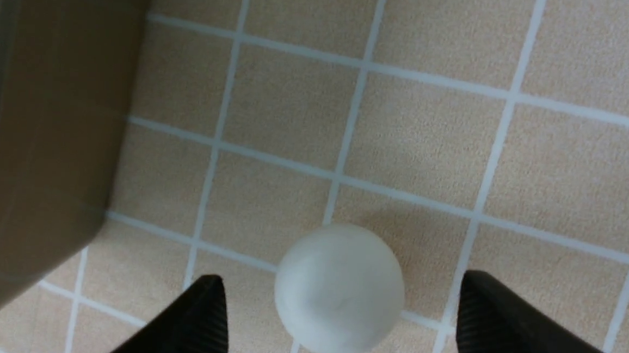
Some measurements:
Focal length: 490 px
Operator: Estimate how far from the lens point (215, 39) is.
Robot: 6.9 inches
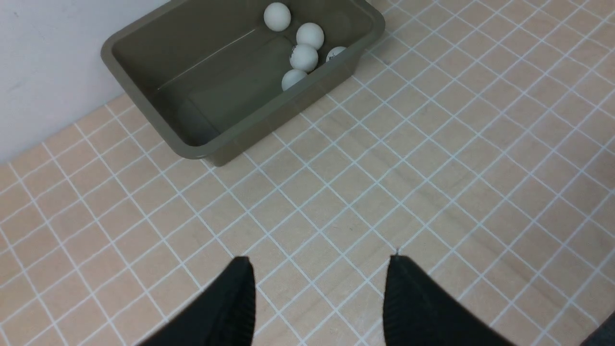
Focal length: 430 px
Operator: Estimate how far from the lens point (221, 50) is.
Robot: 25.5 inches
